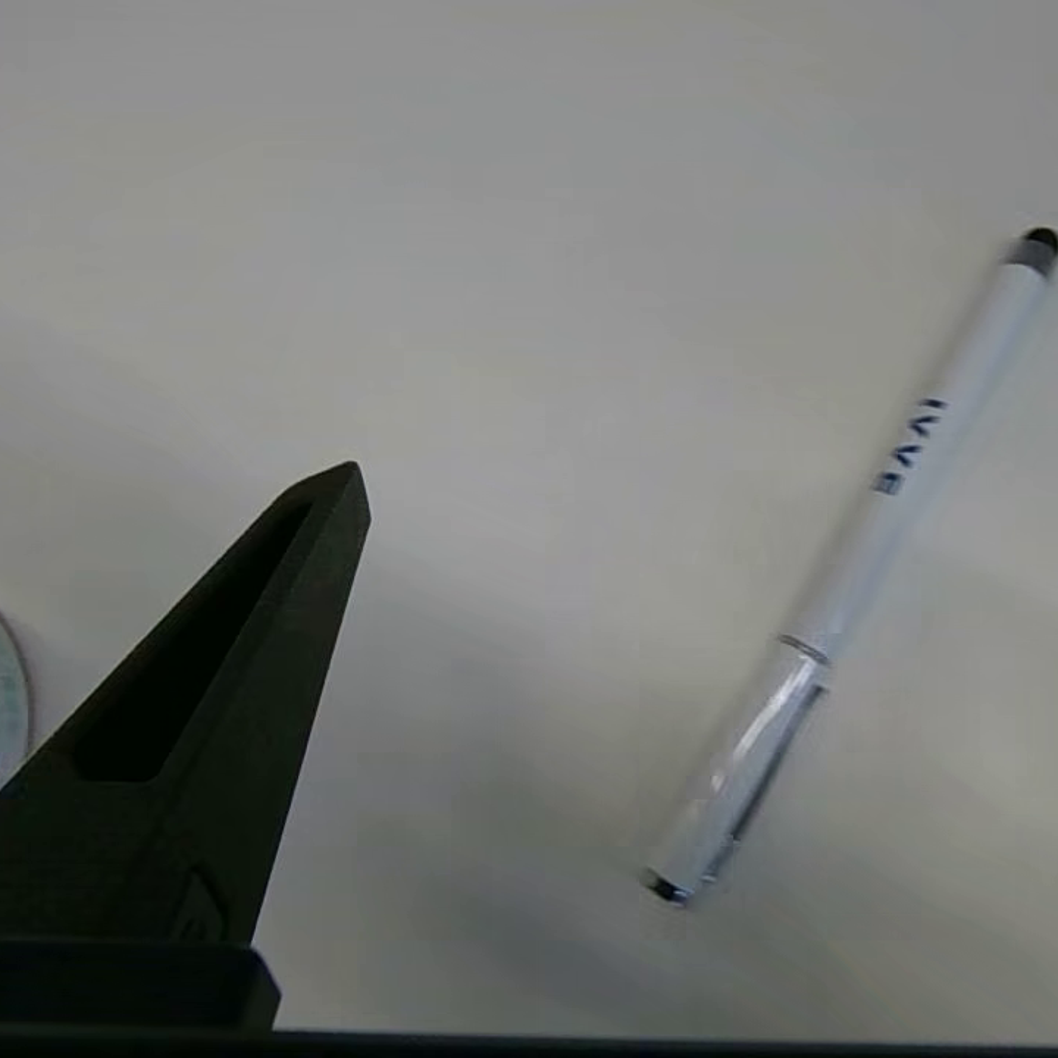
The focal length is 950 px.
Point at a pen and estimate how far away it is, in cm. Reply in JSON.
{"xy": [858, 566], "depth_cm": 20.7}
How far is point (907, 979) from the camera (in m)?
0.187
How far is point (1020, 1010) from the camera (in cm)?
18.5
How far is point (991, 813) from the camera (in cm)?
19.4
